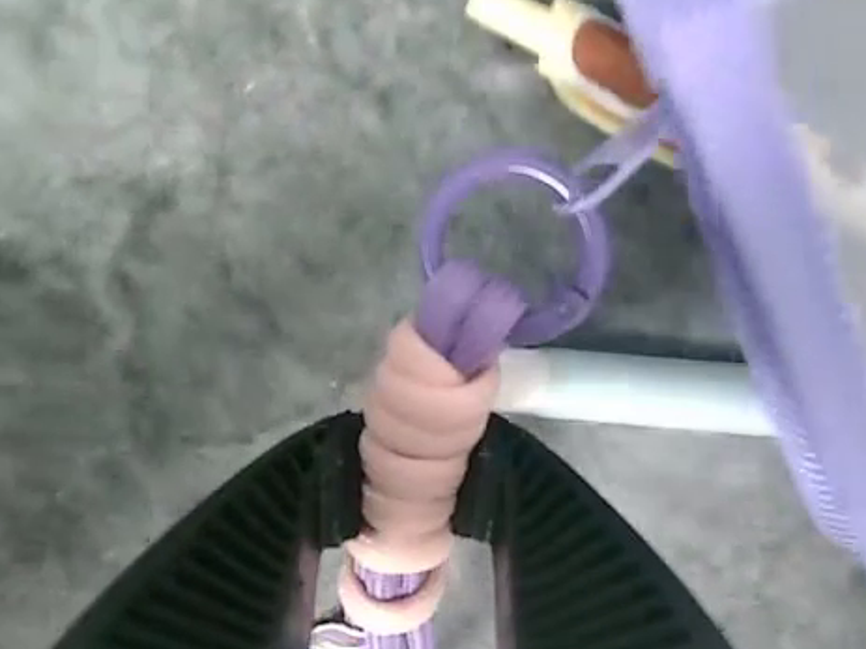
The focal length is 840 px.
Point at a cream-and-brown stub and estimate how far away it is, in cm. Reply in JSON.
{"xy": [571, 42], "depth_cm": 11.8}
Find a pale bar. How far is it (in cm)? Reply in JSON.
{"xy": [636, 388], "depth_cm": 14.4}
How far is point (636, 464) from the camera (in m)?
0.164
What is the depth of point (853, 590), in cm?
18.0
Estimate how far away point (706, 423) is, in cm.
14.6
